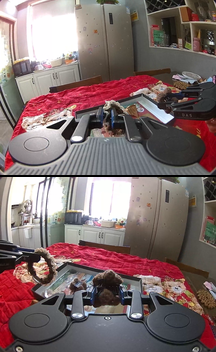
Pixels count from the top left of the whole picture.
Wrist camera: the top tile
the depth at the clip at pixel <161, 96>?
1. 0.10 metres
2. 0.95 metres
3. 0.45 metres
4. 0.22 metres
4
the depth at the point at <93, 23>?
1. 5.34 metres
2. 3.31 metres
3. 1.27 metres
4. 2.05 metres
3
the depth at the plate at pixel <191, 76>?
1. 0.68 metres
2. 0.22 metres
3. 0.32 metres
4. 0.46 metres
1
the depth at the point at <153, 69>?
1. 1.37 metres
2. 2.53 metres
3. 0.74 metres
1
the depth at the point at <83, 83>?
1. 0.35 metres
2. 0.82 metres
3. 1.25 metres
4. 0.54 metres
2
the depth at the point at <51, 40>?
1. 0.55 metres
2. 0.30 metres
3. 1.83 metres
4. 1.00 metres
3
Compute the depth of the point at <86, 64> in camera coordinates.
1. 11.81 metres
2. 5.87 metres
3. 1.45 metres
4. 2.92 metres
3
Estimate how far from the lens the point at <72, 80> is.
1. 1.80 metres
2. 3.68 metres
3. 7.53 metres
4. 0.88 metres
1
